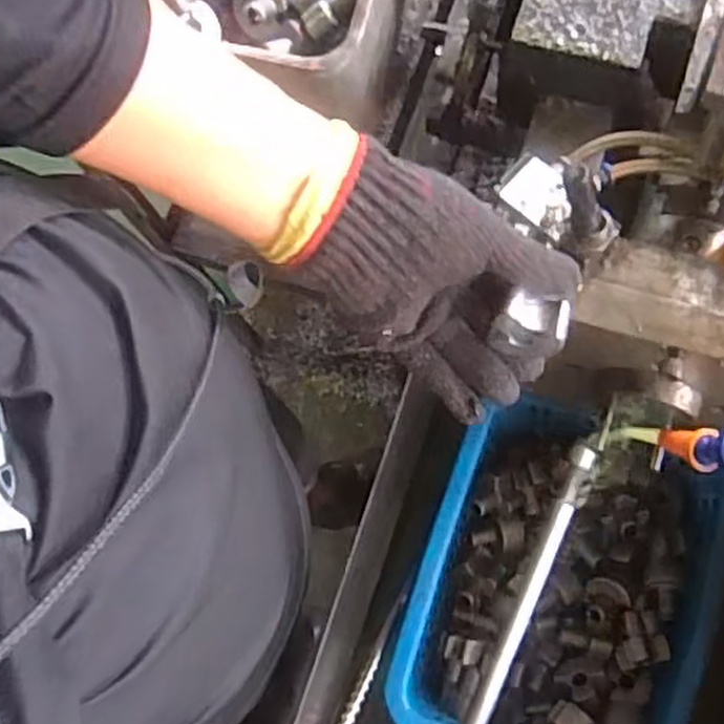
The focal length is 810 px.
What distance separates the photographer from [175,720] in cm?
35.6

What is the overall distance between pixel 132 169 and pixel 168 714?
9.45 inches

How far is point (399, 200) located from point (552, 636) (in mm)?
480

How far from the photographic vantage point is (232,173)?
1.250 ft

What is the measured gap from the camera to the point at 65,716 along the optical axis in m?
0.299

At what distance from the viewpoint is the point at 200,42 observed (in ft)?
1.246

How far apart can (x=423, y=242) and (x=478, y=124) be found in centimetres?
40.6

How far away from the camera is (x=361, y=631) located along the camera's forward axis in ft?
2.401

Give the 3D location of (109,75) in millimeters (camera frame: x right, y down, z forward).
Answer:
(-97, -111, 349)

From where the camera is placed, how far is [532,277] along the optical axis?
432 mm

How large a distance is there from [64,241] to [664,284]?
0.348m

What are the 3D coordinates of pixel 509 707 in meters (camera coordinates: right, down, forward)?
(0.133, 0.308, 0.681)

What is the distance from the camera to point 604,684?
2.168ft

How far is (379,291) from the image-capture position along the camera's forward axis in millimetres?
411

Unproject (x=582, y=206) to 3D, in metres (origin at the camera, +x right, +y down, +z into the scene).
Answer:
(0.132, -0.088, 0.476)

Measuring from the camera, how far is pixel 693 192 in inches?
22.26
